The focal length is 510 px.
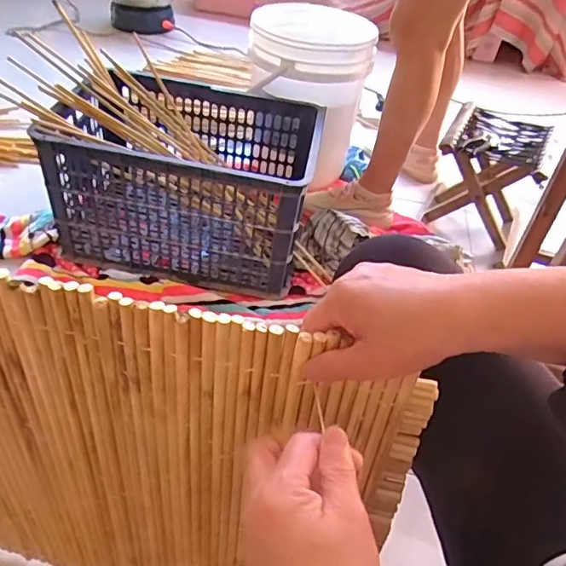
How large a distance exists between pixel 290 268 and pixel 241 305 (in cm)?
14.4

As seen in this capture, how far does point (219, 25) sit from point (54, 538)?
1.943 meters

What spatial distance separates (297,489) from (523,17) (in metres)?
2.268

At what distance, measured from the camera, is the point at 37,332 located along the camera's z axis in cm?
37.9

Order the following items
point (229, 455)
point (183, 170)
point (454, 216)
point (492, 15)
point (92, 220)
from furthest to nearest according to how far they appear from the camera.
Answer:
point (492, 15) → point (454, 216) → point (92, 220) → point (183, 170) → point (229, 455)

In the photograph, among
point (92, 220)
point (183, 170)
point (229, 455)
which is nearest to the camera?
point (229, 455)

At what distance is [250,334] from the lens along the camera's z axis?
35.1 cm

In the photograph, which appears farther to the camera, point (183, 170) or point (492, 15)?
point (492, 15)

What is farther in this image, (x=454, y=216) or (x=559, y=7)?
(x=559, y=7)

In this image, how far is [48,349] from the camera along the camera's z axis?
0.390m

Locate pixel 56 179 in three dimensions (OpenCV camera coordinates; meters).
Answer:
(-0.405, -0.185, 0.921)

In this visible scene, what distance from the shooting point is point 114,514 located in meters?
0.532

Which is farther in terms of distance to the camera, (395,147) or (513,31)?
(513,31)

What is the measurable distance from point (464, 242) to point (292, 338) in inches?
41.41

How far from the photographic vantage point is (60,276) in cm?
102.1

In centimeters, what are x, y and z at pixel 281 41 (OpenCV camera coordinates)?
(-0.3, -51.4, 109.4)

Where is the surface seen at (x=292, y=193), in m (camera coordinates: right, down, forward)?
(0.016, -0.151, 0.862)

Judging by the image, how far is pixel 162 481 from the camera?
478 millimetres

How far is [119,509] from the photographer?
0.524m

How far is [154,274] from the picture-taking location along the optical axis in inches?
40.61

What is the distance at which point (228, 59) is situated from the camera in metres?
1.761

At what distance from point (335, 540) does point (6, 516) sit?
0.497m

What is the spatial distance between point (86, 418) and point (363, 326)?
265 mm
